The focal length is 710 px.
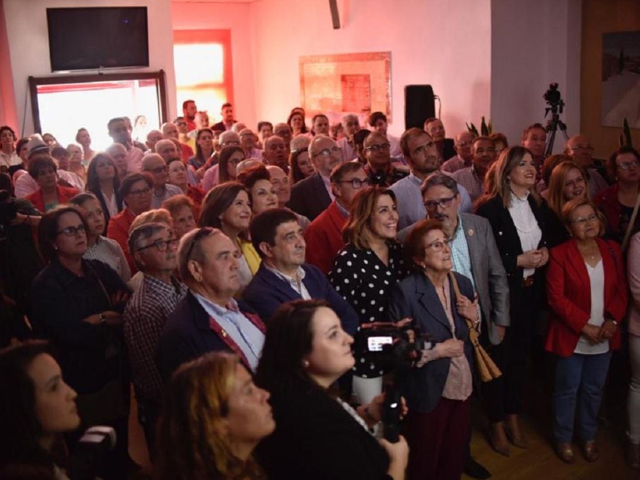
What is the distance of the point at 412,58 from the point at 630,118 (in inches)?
116

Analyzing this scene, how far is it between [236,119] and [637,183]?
9545 mm

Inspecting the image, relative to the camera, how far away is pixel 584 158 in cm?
527

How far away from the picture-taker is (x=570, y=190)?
13.2 ft

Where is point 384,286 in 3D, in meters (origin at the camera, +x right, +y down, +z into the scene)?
(0.30, 0.22, 3.31)

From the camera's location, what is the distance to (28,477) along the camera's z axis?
1.63 meters

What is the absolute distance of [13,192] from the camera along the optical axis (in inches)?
205

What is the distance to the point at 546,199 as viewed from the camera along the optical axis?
416 centimetres

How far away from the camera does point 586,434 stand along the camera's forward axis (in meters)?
3.75

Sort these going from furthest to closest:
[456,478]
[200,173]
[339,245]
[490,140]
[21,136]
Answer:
[21,136] > [200,173] > [490,140] > [339,245] > [456,478]

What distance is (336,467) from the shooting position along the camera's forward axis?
6.30 feet

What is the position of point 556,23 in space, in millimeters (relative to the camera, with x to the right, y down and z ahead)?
(2724, -2496, 8179)

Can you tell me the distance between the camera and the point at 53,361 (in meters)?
2.08

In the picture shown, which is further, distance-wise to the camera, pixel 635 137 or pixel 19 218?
pixel 635 137

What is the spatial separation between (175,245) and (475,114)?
600cm

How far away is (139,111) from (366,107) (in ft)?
11.0

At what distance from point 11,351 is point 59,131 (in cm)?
858

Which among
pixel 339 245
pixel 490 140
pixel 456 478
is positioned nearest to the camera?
pixel 456 478

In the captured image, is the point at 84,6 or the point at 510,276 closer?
the point at 510,276

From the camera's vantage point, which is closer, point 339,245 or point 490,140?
point 339,245

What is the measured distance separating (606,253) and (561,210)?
417mm

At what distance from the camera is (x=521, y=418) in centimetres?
419

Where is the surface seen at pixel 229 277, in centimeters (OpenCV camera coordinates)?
(-33, 14, 261)
